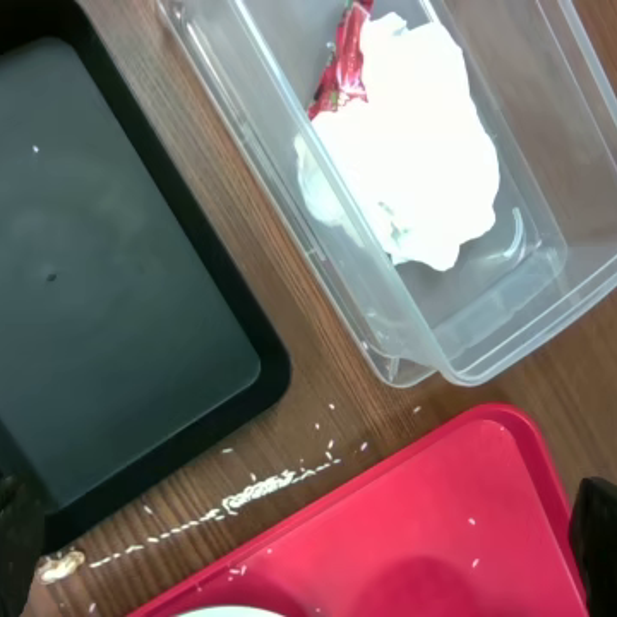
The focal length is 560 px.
Prompt: is the black tray @ (55, 326) left of the jaws
(yes/no)
Response: Yes

Prompt: How far should I advance the hand so its fingertips are level with the black tray @ (55, 326)? [cm] A rough figure will do.
Response: Roughly 22 cm

Prompt: How far is the red tray @ (432, 539) from the end effector fingertips? [cm] A rough figure will do.
Response: Roughly 35 cm

Prompt: How far away is the red wrapper from the hand's fingertips? [cm] A rough figure will do.
Response: Roughly 32 cm

